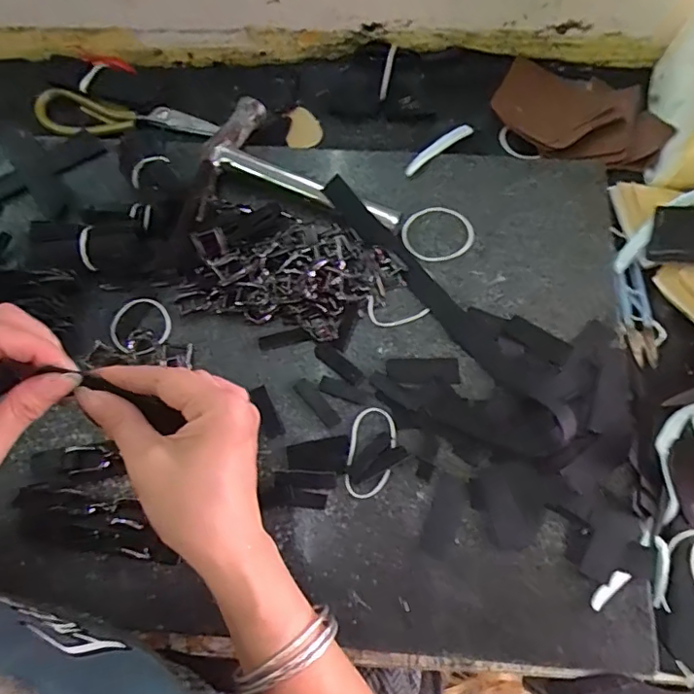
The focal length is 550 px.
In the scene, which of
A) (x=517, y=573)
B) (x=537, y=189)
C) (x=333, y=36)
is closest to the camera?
(x=517, y=573)

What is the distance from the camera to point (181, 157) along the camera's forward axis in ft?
1.61

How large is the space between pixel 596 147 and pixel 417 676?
53.6 cm

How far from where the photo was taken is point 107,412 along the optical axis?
0.988ft

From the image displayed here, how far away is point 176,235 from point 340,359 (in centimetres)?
16.5

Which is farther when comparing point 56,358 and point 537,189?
point 537,189

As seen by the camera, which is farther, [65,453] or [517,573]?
[65,453]

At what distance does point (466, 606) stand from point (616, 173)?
0.39 meters

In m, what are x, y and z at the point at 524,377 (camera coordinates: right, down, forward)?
(0.132, 0.023, 0.409)

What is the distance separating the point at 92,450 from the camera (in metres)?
0.40

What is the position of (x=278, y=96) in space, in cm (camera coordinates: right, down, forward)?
(-6.7, -24.4, 54.3)

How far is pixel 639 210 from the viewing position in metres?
0.47

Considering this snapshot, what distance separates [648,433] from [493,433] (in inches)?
4.42

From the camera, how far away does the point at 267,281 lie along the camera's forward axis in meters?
0.44

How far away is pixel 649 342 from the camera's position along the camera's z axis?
43.5 centimetres

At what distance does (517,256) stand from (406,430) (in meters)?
0.17

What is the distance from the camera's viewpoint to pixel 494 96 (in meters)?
0.52

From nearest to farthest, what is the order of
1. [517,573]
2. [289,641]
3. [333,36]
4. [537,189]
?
[289,641]
[517,573]
[537,189]
[333,36]

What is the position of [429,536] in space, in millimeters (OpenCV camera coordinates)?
(56, 129, 375)

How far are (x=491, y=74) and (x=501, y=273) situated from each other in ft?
0.80

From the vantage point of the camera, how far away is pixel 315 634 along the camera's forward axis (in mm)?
288

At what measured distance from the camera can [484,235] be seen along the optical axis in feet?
1.51

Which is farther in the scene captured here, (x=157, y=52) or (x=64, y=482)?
(x=157, y=52)
